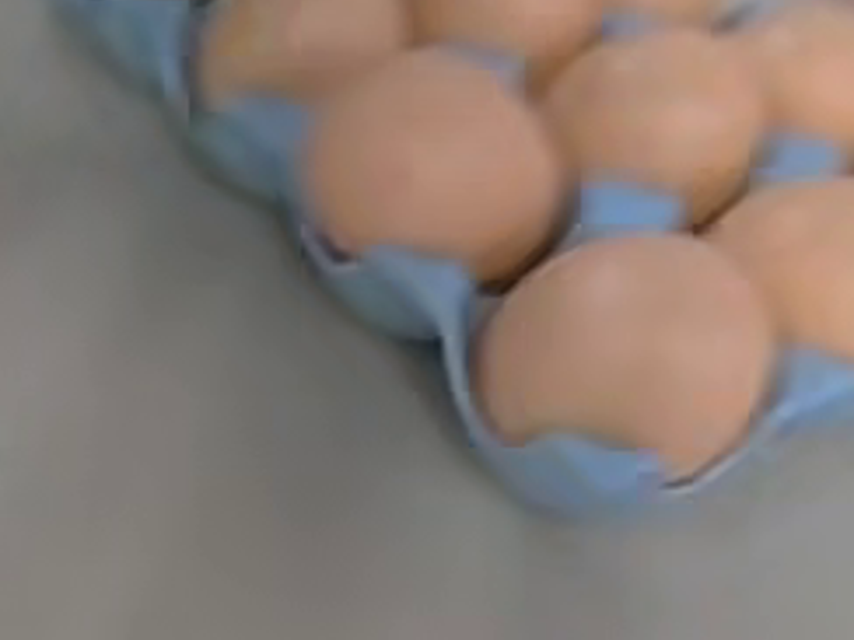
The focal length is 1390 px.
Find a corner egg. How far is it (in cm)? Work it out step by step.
Location: (635, 337)
Endpoints: (490, 315), (767, 378)
Size in pixels = √((767 − 490)² + (378 − 315)²) = 284 px
True size ≈ 4.5 cm
Distance from the camera = focal length × true size / size in pixels = 1390 × 4.5 / 284 = 22.0 cm
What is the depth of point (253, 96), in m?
0.260
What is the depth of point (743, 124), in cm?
26.0
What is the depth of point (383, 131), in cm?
23.1
